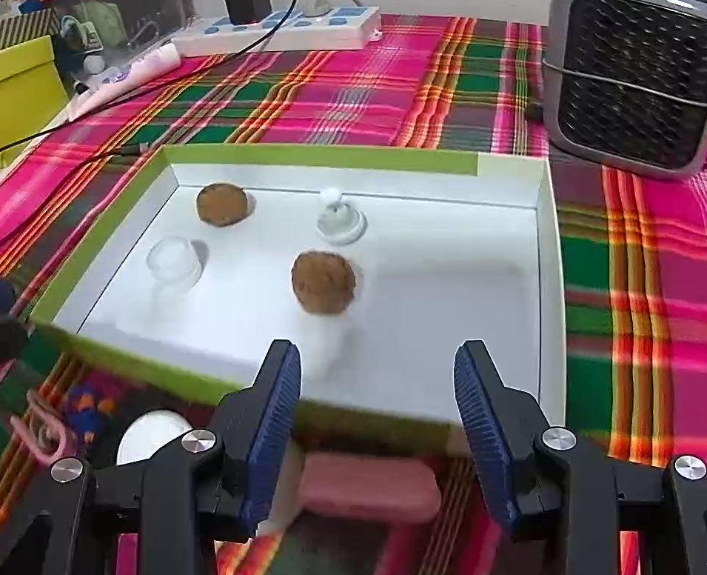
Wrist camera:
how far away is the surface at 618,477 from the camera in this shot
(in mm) 69 mm.
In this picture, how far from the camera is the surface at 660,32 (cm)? 17.3 cm.
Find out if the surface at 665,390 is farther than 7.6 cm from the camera Yes.
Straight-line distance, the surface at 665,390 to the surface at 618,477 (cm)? 12.8 cm.
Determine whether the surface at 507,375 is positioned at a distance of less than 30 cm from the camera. Yes.
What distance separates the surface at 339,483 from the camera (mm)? 145 mm.
